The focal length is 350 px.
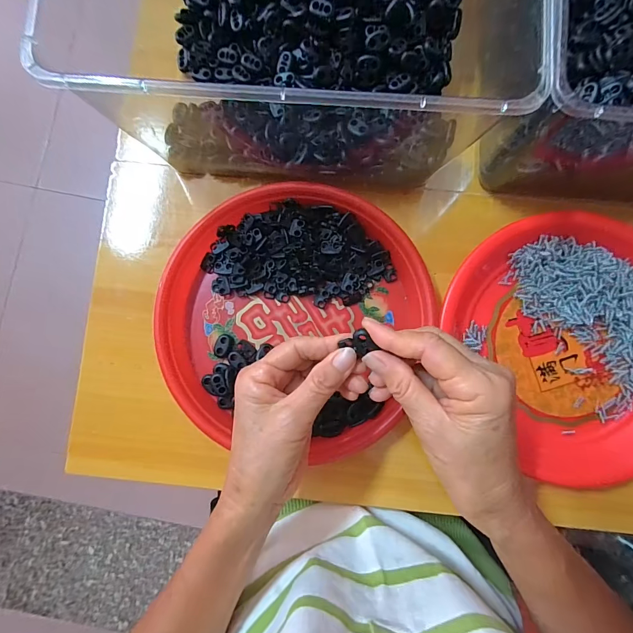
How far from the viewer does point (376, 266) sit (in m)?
0.327

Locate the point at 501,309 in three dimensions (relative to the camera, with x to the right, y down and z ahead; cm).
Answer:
(17.3, -0.6, 32.9)

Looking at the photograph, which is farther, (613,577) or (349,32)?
(613,577)

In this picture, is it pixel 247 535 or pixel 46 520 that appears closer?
pixel 247 535

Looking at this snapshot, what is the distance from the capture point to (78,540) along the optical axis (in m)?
0.819

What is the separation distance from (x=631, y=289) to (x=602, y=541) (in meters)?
0.742

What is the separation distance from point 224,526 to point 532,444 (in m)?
0.270

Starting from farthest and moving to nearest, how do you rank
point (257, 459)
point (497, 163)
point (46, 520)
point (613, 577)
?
point (46, 520)
point (613, 577)
point (497, 163)
point (257, 459)

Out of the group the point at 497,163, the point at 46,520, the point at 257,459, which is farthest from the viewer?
the point at 46,520

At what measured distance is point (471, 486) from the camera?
202 millimetres

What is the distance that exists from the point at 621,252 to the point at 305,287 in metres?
0.292

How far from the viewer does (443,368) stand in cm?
20.3

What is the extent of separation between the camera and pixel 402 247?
0.312 m

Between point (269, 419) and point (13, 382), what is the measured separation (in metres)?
0.997

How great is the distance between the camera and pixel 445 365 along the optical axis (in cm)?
20.3

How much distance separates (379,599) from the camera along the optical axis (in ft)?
0.811

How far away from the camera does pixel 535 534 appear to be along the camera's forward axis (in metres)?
0.212

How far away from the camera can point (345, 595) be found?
24.4cm

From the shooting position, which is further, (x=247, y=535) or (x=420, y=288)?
(x=420, y=288)

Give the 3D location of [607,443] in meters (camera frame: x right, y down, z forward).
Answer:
(0.262, 0.114, 0.318)

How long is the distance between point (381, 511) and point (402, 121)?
1.168 feet

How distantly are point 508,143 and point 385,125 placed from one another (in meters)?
0.104

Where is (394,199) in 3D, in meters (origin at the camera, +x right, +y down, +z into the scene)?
(0.079, -0.117, 0.355)
